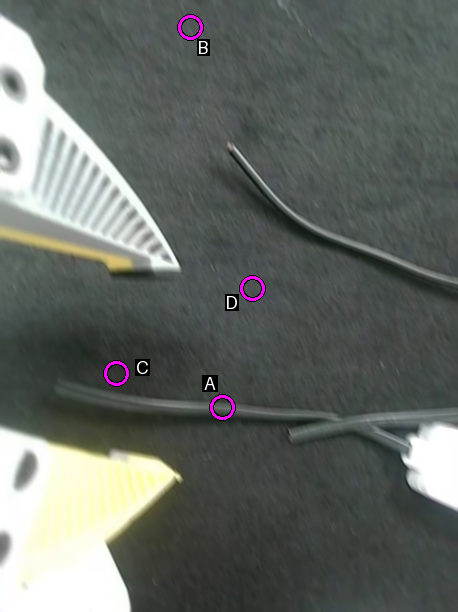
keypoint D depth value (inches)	6.7
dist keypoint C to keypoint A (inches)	1.6
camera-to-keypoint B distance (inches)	6.9
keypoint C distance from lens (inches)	6.0
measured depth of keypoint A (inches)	6.3
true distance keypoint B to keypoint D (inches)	4.2
